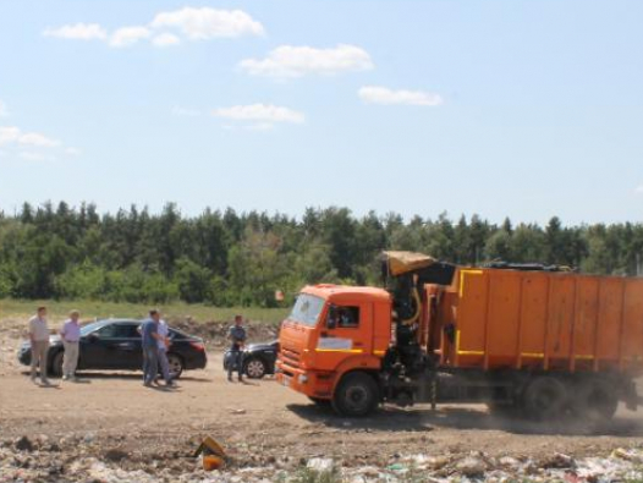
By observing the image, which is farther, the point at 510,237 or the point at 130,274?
the point at 510,237

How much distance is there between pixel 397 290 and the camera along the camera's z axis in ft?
70.5

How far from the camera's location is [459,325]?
789 inches

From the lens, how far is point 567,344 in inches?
811

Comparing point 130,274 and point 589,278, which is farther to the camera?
point 130,274

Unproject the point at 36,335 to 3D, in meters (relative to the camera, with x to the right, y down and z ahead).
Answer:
(-5.93, 1.96, 23.17)

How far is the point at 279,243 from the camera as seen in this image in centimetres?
7510

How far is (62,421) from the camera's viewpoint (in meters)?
18.2

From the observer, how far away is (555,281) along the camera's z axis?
804 inches

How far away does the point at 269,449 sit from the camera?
16.6m

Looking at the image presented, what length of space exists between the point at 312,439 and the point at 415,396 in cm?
327

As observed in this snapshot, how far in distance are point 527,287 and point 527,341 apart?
39.1 inches

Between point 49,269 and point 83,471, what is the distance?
5418 centimetres

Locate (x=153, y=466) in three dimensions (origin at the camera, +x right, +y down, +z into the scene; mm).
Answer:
(-2216, 2964, 14629)

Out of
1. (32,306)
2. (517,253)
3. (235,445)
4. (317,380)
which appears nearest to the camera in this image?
(235,445)

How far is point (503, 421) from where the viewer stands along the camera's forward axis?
20.9m

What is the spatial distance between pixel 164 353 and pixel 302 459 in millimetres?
9609

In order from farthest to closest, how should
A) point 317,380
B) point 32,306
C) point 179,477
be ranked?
point 32,306, point 317,380, point 179,477

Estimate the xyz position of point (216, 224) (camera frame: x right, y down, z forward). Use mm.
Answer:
(-7404, -1204, 79327)

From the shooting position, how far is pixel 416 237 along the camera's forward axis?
3029 inches

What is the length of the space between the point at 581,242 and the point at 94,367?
5767 centimetres

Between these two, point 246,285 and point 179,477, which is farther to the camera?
point 246,285

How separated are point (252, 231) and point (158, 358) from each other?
54.2 m
